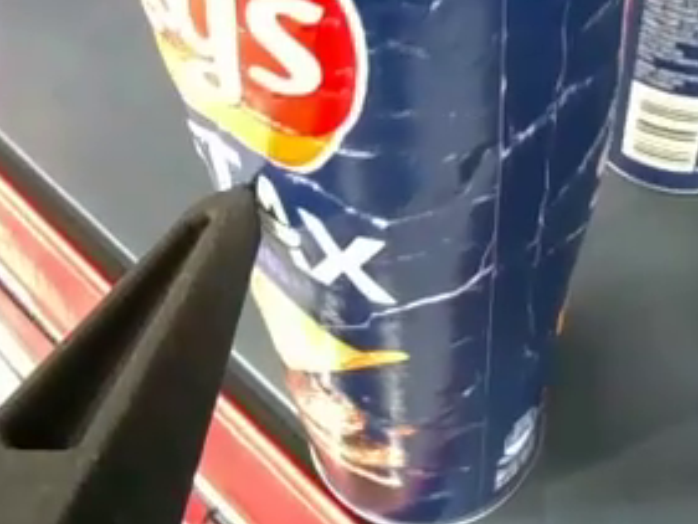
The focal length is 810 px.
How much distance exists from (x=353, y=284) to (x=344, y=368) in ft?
0.094

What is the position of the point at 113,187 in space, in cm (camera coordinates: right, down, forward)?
(-8.1, -2.7, 30.7)

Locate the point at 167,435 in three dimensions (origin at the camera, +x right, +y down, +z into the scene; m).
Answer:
(-0.019, 0.019, 0.095)

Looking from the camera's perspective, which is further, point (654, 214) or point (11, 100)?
point (11, 100)

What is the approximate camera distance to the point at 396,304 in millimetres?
136

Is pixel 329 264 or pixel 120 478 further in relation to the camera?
pixel 329 264

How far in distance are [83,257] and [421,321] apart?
0.182 m

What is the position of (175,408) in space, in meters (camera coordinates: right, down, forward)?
(-0.019, 0.016, 0.097)

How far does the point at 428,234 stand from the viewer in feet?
0.402

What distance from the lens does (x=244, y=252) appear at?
4.74 inches

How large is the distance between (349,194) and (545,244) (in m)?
0.038

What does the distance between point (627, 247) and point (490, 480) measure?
0.325ft

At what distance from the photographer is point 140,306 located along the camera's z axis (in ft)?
0.331

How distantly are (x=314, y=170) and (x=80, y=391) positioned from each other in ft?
0.137

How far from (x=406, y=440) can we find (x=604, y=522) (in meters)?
0.070

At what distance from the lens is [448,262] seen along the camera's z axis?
12.8 cm

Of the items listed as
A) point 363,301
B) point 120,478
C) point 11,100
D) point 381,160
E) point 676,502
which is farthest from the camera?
point 11,100

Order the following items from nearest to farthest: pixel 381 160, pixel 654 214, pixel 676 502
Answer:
pixel 381 160
pixel 676 502
pixel 654 214

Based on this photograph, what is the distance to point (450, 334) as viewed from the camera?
14.3 centimetres

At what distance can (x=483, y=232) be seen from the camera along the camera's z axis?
124 millimetres

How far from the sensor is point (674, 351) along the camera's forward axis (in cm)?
23.1

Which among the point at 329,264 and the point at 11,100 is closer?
the point at 329,264

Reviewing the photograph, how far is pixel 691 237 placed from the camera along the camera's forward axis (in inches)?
9.93
